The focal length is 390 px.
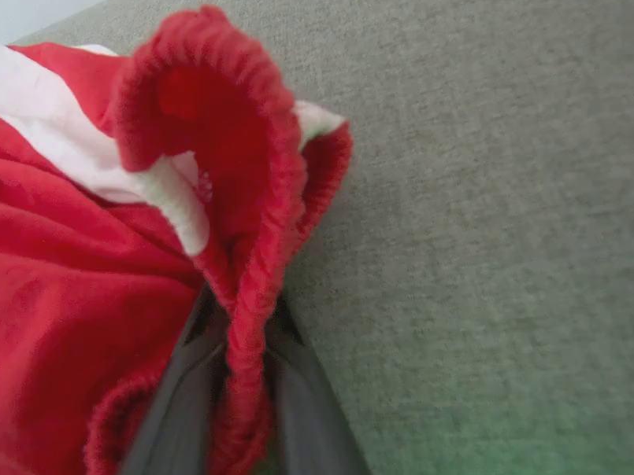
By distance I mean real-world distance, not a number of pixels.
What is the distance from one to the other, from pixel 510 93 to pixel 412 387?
0.08 metres

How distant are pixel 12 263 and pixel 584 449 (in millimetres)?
124

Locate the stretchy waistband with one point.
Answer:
(255, 213)

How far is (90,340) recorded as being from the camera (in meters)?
0.08

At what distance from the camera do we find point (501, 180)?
10.2 centimetres

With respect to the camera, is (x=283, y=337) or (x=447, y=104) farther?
(x=447, y=104)

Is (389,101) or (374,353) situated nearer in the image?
(374,353)

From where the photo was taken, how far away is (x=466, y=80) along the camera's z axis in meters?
0.12

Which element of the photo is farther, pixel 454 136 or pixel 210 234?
pixel 454 136

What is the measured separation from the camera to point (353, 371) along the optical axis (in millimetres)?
87

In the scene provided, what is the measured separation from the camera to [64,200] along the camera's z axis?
0.10m

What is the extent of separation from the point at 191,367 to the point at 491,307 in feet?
0.21

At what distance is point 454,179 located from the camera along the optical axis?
0.342 feet

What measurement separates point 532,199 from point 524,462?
0.06 m

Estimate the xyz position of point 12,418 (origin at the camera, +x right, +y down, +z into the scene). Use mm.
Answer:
(-61, 37, 68)

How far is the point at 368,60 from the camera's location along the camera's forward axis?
0.13 m

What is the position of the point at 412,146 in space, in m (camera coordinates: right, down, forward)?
(0.025, -0.024, 0.111)

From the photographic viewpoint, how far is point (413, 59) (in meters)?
0.13
